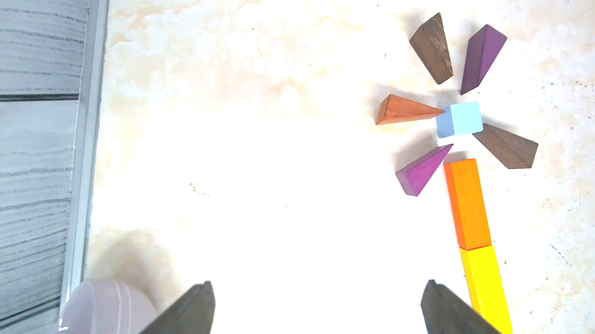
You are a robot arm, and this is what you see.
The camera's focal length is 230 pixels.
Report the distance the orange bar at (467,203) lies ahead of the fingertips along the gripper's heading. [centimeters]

around 14.1 centimetres

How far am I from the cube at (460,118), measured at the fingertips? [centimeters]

around 22.5 centimetres

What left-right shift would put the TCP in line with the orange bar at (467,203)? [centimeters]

right 16.6 centimetres

